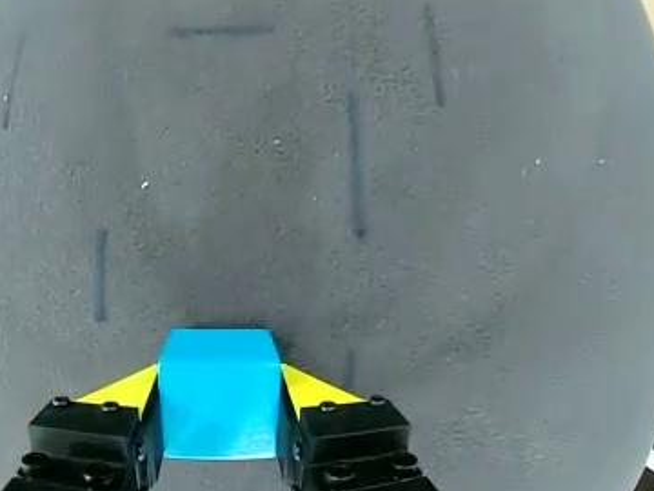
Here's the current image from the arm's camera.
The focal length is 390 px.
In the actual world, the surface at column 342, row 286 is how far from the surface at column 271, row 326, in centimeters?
2.5cm
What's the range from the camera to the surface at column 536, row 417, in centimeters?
13.3cm
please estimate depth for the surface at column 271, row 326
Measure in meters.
0.118m
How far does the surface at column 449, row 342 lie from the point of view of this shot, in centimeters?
12.6cm
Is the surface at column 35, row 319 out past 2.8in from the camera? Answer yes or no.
yes
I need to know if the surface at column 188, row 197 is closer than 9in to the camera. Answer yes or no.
yes
